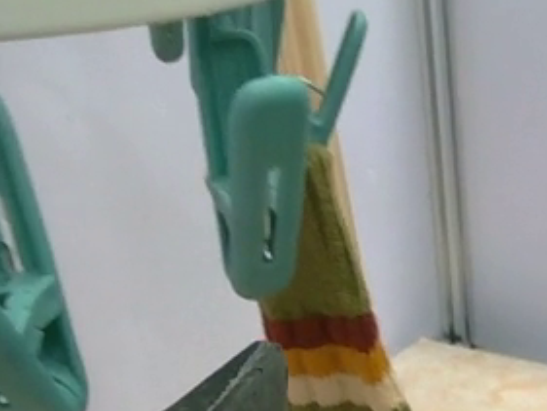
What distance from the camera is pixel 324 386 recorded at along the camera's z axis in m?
0.229

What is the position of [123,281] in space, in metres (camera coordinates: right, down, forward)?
(-0.120, 0.064, 0.729)

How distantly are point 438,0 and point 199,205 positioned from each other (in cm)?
37.4

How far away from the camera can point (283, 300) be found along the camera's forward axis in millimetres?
228

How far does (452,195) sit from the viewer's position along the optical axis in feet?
3.225

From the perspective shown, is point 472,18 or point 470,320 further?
point 470,320

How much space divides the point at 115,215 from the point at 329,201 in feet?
1.731

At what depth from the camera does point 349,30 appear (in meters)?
0.233

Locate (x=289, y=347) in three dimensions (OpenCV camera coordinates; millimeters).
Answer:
(5, 39, 232)

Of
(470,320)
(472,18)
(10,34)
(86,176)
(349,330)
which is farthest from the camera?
(470,320)

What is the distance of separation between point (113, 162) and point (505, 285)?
493mm

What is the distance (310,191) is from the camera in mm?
211

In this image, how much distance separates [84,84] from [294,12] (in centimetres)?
25.8

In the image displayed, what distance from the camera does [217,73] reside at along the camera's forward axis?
182mm

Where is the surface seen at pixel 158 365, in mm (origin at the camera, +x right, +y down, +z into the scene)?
(-97, 140, 757)

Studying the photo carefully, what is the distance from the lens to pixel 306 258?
0.217 meters

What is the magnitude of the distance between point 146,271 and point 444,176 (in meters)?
0.397

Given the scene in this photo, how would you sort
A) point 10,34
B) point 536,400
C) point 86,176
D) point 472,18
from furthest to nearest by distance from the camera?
point 472,18 → point 536,400 → point 86,176 → point 10,34

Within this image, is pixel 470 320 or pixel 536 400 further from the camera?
pixel 470 320

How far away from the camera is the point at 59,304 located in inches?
5.55

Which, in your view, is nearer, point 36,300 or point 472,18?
point 36,300

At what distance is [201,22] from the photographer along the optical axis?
0.581 ft
